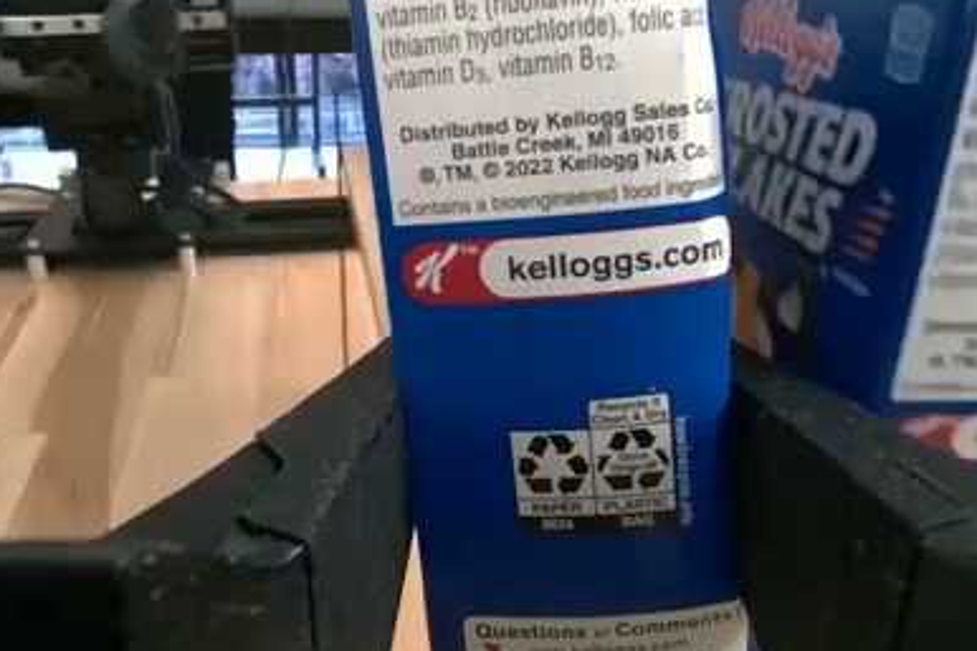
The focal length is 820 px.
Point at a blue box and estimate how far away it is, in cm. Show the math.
Pixel: (547, 226)
Edges: (380, 229), (724, 219)
Apparent span = sqrt((724 - 380)**2 + (229 - 219)**2) = 344 px
True span ~ 3.5 cm
Distance from the camera = focal length * true span / apparent span = 820 * 3.5 / 344 = 8.3 cm
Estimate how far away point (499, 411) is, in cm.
8.6
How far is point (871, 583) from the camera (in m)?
0.063
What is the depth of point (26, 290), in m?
0.593
